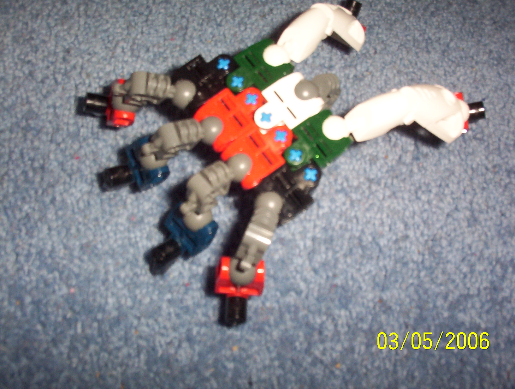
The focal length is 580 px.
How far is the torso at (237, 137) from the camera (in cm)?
19.1
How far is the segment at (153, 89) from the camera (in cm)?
20.0
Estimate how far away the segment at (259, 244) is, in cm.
18.6
